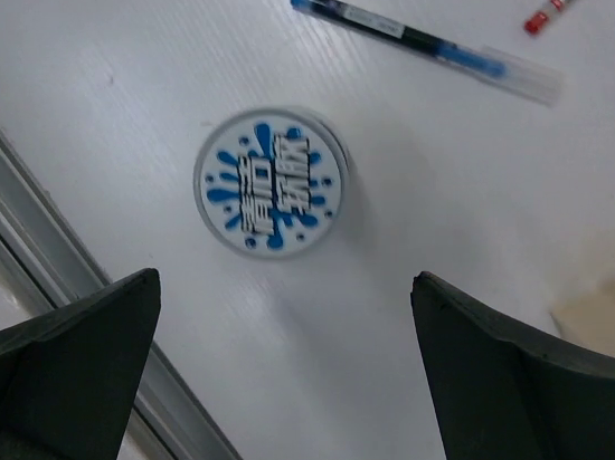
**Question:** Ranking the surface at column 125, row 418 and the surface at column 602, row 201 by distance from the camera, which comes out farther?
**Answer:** the surface at column 602, row 201

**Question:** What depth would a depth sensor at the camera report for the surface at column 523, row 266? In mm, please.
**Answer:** 246 mm

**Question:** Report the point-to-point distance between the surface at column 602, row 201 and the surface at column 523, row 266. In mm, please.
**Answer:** 52 mm

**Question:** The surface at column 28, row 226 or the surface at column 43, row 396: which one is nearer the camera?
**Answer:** the surface at column 43, row 396

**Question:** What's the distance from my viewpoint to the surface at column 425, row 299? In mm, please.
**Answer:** 134 mm

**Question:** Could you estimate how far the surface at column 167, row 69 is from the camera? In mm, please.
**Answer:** 234 mm

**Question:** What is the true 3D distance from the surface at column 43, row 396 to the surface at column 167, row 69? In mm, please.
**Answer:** 194 mm

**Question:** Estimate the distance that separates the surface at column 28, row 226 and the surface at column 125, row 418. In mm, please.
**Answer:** 199 mm

